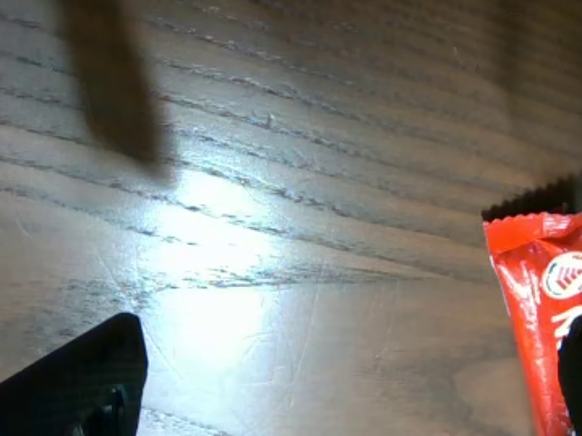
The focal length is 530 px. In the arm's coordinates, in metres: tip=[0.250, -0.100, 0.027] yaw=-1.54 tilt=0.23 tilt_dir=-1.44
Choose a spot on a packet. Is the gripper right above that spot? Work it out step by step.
Packet: at (545, 240)
Where the gripper would land: (309, 227)
Offset right in the picture ≈ 0.062 m
Offset up in the picture ≈ -0.008 m
Picture right, in the arm's axes = (cos(yaw), sin(yaw)) = (cos(-1.54), sin(-1.54)) = (0.031, -1.000)
Picture up, in the arm's axes = (-sin(yaw), cos(yaw)) = (1.000, 0.031)
Move = offset right × picture right + offset up × picture up = 0.062 × (0.031, -1.000) + (-0.008) × (1.000, 0.031) = (-0.006, -0.062) m
New position = tip + move = (0.250, -0.100) + (-0.006, -0.062) = (0.244, -0.162) m
Length of the move = √((-0.006)² + (-0.062)²) = 0.062 m
Lined up (within 0.02 m)? 0.062 ≥ 0.02, so no
